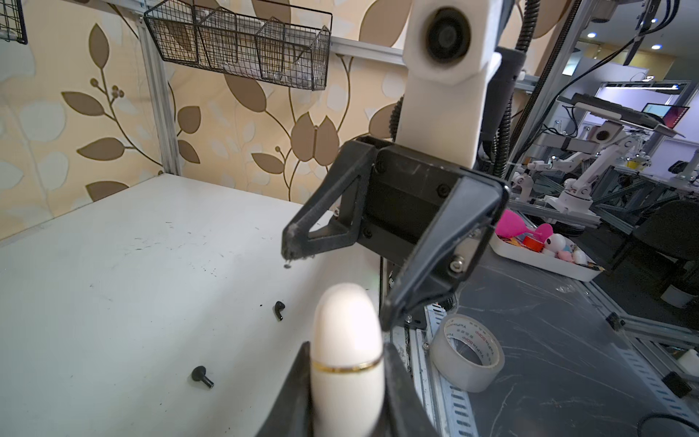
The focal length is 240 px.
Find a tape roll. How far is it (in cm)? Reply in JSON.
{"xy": [472, 377], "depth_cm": 34.3}
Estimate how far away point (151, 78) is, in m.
0.694
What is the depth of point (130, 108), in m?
0.663
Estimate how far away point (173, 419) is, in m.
0.275
